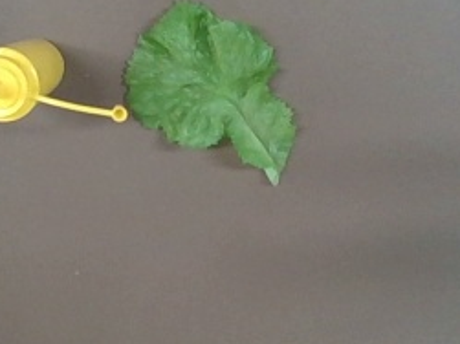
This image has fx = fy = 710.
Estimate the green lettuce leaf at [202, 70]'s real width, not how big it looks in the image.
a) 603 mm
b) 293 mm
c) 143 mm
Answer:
c) 143 mm
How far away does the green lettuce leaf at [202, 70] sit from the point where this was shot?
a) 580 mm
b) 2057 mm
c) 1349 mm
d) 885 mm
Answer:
a) 580 mm
